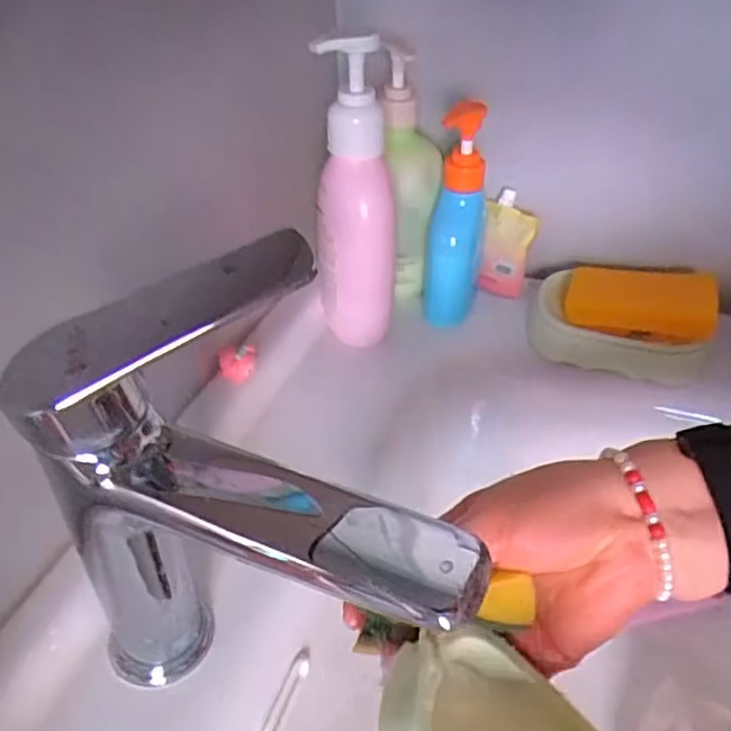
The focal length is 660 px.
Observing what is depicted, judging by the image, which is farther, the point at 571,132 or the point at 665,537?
the point at 571,132

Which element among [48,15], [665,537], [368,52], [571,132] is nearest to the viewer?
[665,537]

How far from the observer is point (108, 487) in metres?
0.228

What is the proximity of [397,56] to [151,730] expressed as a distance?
1.469 feet

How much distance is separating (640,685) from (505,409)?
210 millimetres

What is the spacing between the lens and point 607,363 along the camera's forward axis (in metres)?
0.504

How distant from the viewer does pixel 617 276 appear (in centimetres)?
53.6

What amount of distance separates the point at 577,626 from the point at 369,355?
0.277m

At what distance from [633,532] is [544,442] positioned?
9.87 inches

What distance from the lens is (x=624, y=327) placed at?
0.504 m

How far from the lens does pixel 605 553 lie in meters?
0.277

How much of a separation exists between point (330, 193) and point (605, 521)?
0.944ft

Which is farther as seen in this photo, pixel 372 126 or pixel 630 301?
pixel 630 301

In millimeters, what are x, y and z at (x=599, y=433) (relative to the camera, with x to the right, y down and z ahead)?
(185, 54, 521)

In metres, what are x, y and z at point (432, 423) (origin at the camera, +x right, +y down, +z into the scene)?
(0.053, 0.046, 0.521)

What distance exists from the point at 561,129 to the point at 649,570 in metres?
0.382

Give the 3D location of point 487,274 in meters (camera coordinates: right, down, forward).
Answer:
(0.108, -0.080, 0.584)

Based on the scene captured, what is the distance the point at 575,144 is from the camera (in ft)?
1.742

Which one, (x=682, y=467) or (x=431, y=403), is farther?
(x=431, y=403)

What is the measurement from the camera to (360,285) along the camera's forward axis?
0.480 meters

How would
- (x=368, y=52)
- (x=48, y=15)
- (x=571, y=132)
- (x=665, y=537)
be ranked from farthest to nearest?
(x=571, y=132)
(x=48, y=15)
(x=368, y=52)
(x=665, y=537)

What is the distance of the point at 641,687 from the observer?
43.3 centimetres

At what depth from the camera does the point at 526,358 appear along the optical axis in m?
0.548
